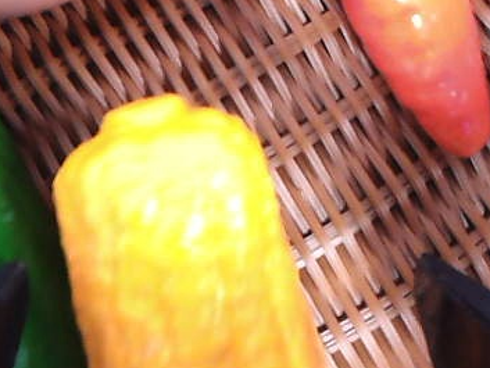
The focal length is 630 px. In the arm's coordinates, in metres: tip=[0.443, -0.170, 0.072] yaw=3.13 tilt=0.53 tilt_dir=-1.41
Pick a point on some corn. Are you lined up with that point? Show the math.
Corn: pixel (193, 281)
Where the gripper would land: (229, 274)
Error right in the image: about -0.004 m
Error up in the image: about 0.000 m
Image right, in the arm's axes = (cos(yaw), sin(yaw)) = (cos(3.13), sin(3.13)) = (-1.000, 0.012)
Image up, in the arm's axes = (-sin(yaw), cos(yaw)) = (-0.012, -1.000)
Move = error right * image right + error up * image up = -0.004 * (-1.000, 0.012) + 0.000 * (-0.012, -1.000) = (0.004, 0.000) m
Target = tip + move = (0.443, -0.170) + (0.004, 0.000) = (0.447, -0.170) m
Distance to move = sqrt(0.004^2 + 0.000^2) = 0.004 m
Lined up (within 0.02 m)? 0.004 < 0.02, so yes
